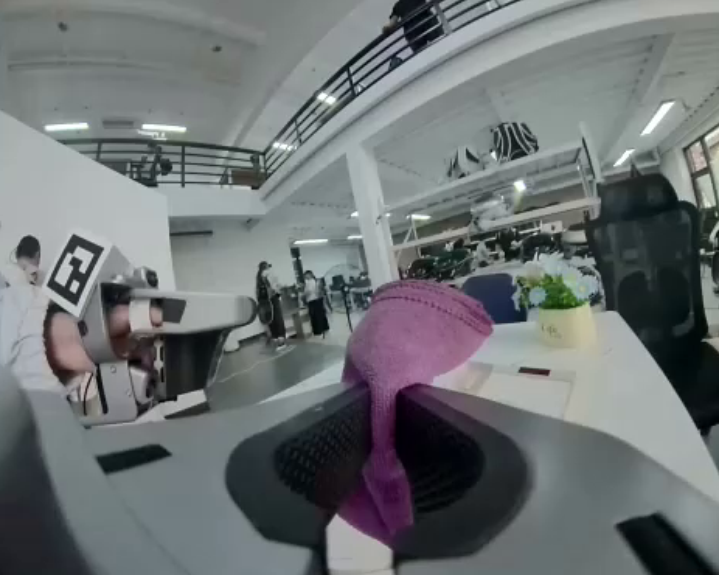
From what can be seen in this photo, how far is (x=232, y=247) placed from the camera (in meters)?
4.74

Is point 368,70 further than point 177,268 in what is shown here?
No

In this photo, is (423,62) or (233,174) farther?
(233,174)

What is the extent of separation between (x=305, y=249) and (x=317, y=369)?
11.611 feet

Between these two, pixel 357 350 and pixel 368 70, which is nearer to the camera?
pixel 357 350

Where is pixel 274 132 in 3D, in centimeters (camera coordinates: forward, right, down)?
(533.5, -235.9, -401.0)

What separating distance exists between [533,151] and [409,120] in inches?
47.89

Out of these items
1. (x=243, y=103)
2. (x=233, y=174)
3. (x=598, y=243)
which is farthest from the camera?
(x=243, y=103)

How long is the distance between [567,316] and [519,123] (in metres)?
1.87

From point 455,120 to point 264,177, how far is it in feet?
11.79

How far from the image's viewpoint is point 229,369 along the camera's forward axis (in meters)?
3.35

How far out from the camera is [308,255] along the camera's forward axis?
5735 millimetres

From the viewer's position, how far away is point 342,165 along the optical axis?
281.3 centimetres

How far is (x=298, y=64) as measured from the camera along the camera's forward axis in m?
3.27

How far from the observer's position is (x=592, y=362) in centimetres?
27.3

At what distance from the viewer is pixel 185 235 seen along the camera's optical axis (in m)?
4.04

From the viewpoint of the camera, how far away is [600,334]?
1.091ft

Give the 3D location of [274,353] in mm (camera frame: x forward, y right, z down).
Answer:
(3882, -1453, 1123)

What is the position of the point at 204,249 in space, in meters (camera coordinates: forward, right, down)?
(4.348, -3.168, -0.717)

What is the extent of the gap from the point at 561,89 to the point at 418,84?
1.72 metres

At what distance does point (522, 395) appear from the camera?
20.7cm

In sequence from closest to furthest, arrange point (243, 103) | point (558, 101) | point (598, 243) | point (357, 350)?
1. point (357, 350)
2. point (598, 243)
3. point (558, 101)
4. point (243, 103)

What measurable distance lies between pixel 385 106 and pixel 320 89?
1470mm
